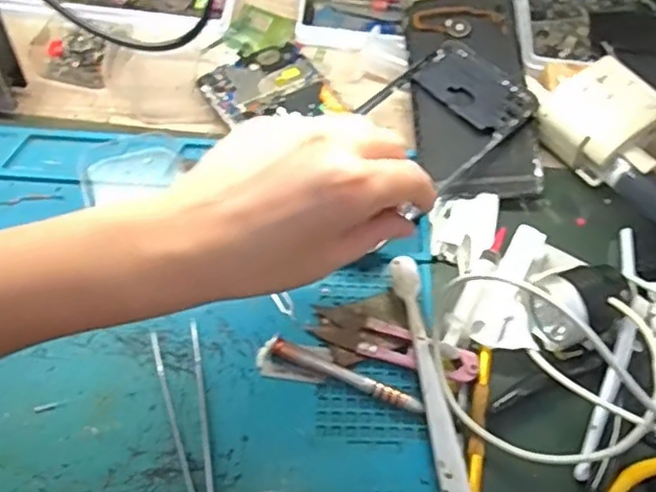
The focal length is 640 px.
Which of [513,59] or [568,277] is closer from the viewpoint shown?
[568,277]

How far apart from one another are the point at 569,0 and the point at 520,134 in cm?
18.6

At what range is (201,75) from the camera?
17.88 inches

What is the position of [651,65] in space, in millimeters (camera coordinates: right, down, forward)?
(251, -140, 494)

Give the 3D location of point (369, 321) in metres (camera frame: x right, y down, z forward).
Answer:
(0.024, 0.044, 0.376)

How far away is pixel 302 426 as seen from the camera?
35.0cm

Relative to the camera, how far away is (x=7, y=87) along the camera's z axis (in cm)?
43.1

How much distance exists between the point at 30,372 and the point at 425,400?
217mm

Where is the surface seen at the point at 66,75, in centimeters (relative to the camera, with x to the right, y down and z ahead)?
(-18.8, -12.2, 47.1)

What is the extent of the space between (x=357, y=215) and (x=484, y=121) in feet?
0.62

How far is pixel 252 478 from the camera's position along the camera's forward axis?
336 millimetres

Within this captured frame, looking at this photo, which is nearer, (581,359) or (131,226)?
(131,226)

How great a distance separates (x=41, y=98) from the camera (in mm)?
461

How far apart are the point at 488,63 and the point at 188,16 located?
0.23m

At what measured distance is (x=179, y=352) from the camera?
368mm

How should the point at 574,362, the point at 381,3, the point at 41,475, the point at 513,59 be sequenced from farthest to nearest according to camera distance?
the point at 381,3 > the point at 513,59 > the point at 574,362 > the point at 41,475

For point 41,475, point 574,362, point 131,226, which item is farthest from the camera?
point 574,362

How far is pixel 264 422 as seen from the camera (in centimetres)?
35.2

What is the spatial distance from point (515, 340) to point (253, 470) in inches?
6.63

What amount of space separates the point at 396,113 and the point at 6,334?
30.7 centimetres

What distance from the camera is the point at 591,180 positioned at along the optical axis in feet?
1.44

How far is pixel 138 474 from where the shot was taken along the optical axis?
1.093ft

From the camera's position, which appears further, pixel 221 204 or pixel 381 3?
pixel 381 3
